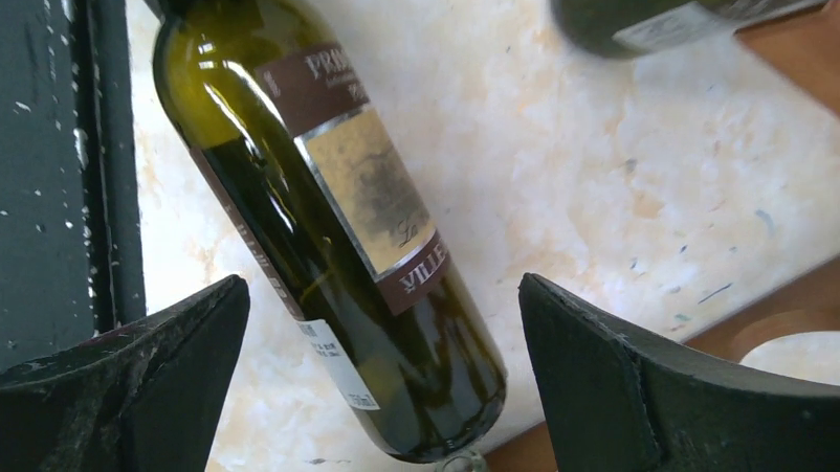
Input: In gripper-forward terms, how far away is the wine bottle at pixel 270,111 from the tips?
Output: 4.7cm
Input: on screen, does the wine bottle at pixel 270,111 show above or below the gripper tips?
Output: above
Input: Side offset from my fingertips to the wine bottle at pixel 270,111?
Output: left: 3.8cm
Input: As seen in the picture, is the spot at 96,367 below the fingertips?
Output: yes
